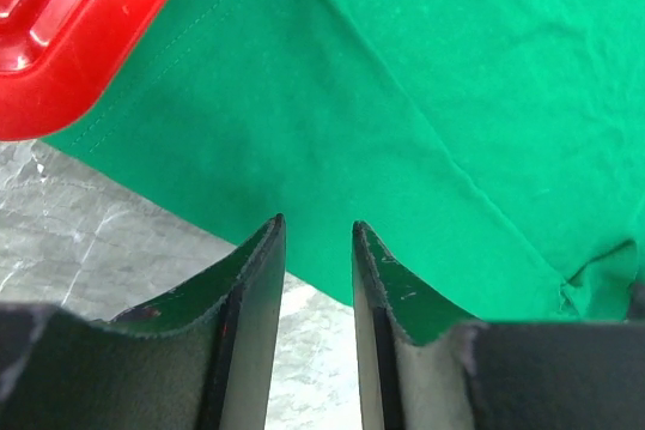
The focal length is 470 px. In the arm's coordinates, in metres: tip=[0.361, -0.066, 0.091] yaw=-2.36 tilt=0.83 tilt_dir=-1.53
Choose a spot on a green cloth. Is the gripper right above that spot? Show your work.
Green cloth: at (470, 68)
Where the gripper would land: (227, 173)
Gap right in the image ≈ 0.154 m
Gap up in the image ≈ 0.039 m
Image right, in the arm's axes = (cos(yaw), sin(yaw)) = (cos(-2.36), sin(-2.36)) = (-0.710, -0.704)
Image up, in the arm's axes = (-sin(yaw), cos(yaw)) = (0.704, -0.710)
Move = gap right × image right + gap up × image up = 0.154 × (-0.710, -0.704) + 0.039 × (0.704, -0.710) = (-0.082, -0.136) m
New position = tip + move = (0.361, -0.066) + (-0.082, -0.136) = (0.279, -0.202) m
Length of the move = √((-0.082)² + (-0.136)²) = 0.159 m
Lined up (within 0.02 m)? 0.159 ≥ 0.02, so no
